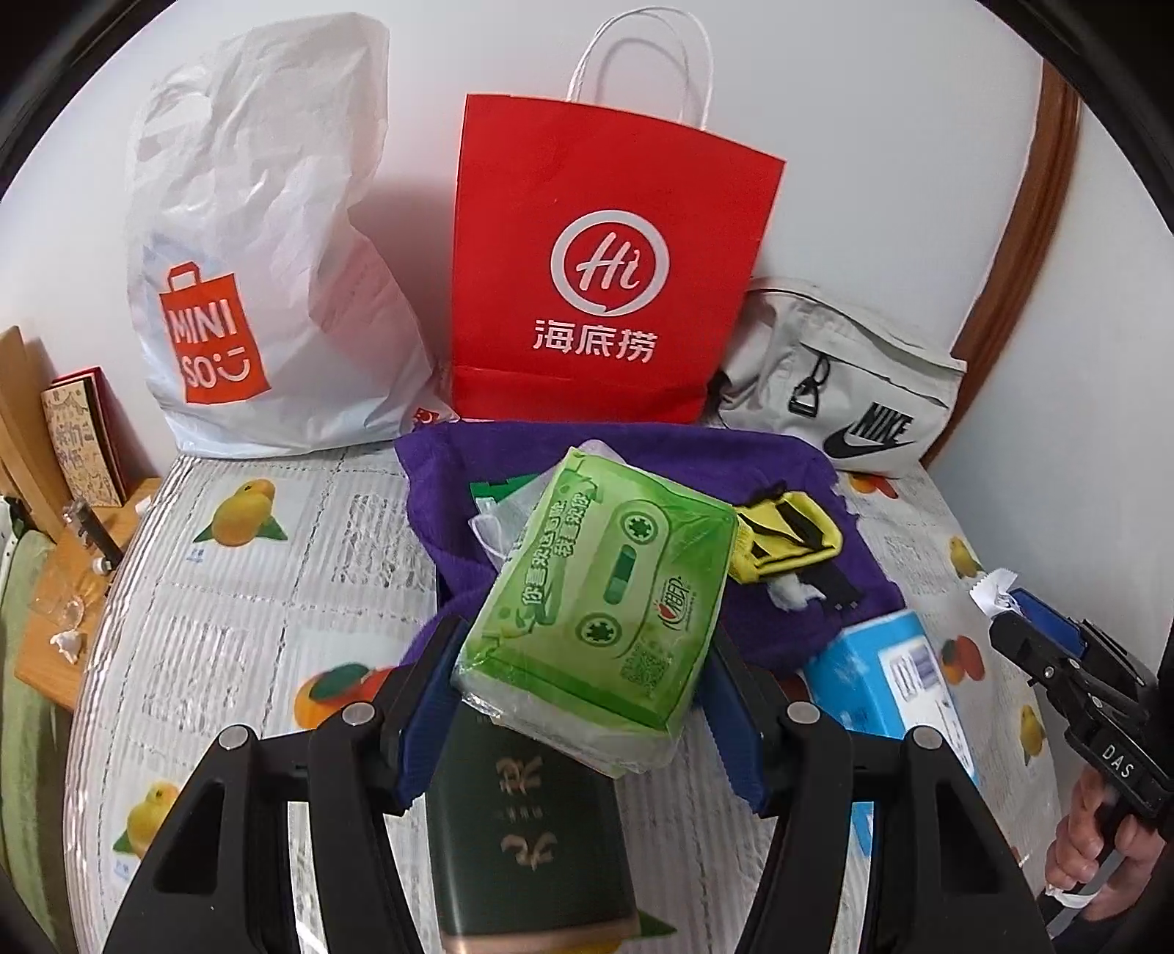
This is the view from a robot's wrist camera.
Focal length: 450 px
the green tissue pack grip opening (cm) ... 5
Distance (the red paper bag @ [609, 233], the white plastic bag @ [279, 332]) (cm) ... 23
